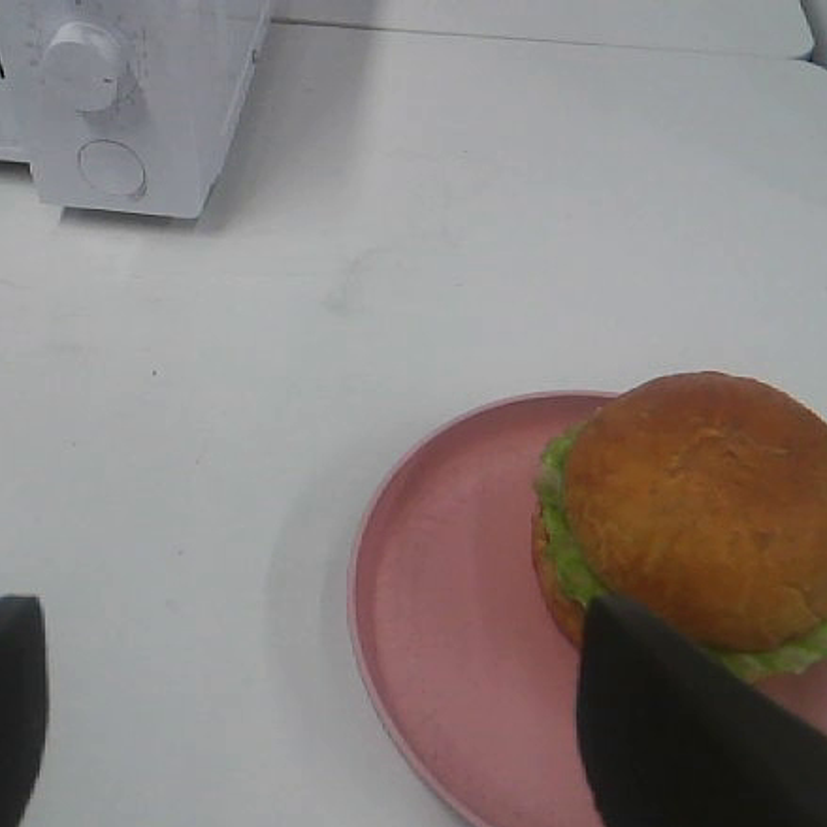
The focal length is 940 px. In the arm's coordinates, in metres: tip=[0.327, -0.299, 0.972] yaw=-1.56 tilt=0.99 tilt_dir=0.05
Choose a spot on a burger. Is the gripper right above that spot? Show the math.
Burger: at (701, 511)
Where the gripper would land: below the picture
Error right in the picture ≈ 0.120 m
Error up in the picture ≈ 0.106 m
Picture right, in the arm's axes = (cos(yaw), sin(yaw)) = (cos(-1.56), sin(-1.56)) = (0.011, -1.000)
Picture up, in the arm's axes = (-sin(yaw), cos(yaw)) = (1.000, 0.011)
Move = error right * picture right + error up * picture up = 0.120 * (0.011, -1.000) + 0.106 * (1.000, 0.011) = (0.107, -0.119) m
Goal = tip + move = (0.327, -0.299) + (0.107, -0.119) = (0.434, -0.418) m
Distance to move = sqrt(0.107^2 + (-0.119)^2) = 0.160 m
Lined up (within 0.02 m)? 0.160 >= 0.02, so no
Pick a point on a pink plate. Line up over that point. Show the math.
Pink plate: at (451, 622)
Where the gripper would land: below the picture
Error right in the picture ≈ 0.047 m
Error up in the picture ≈ 0.104 m
Picture right, in the arm's axes = (cos(yaw), sin(yaw)) = (cos(-1.56), sin(-1.56)) = (0.011, -1.000)
Picture up, in the arm's axes = (-sin(yaw), cos(yaw)) = (1.000, 0.011)
Move = error right * picture right + error up * picture up = 0.047 * (0.011, -1.000) + 0.104 * (1.000, 0.011) = (0.105, -0.046) m
Goal = tip + move = (0.327, -0.299) + (0.105, -0.046) = (0.432, -0.345) m
Distance to move = sqrt(0.105^2 + (-0.046)^2) = 0.115 m
Lined up before the move (within 0.02 m)? 0.115 >= 0.02, so no
